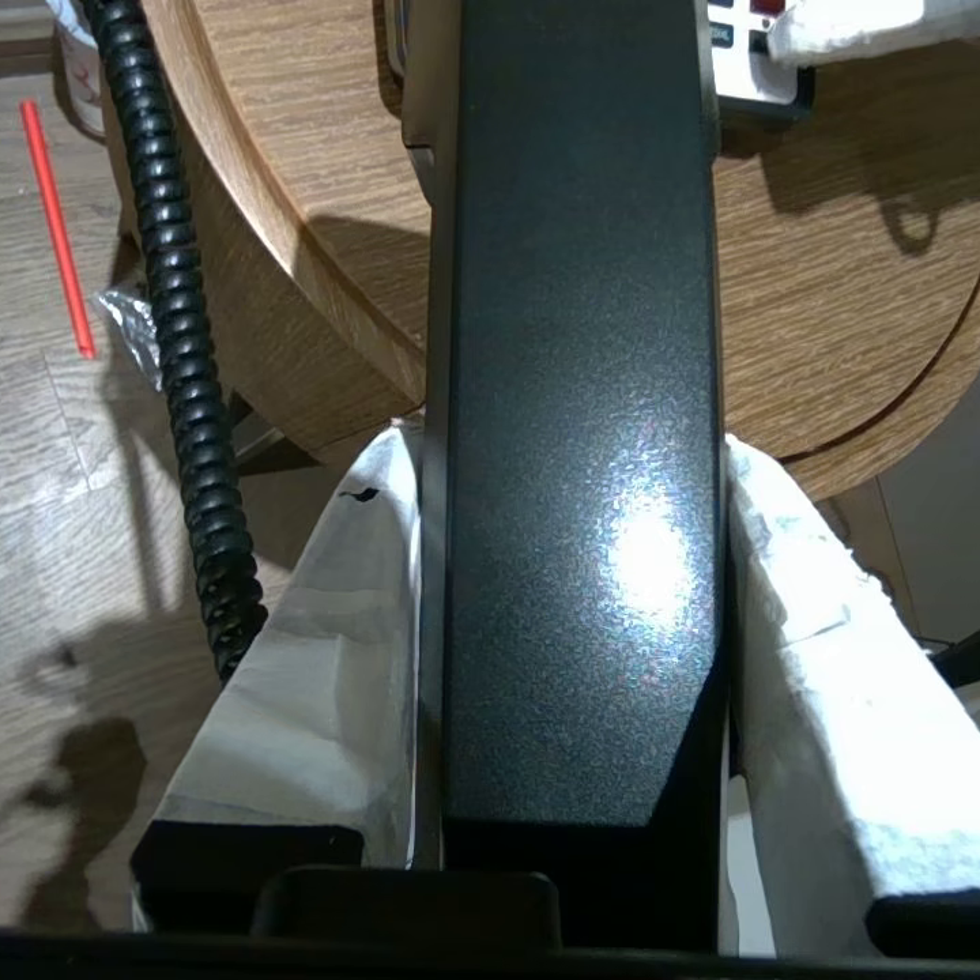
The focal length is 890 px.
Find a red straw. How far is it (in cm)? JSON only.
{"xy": [29, 106], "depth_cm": 79.8}
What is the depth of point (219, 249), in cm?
30.3
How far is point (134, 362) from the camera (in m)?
0.821
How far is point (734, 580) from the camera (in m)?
0.097
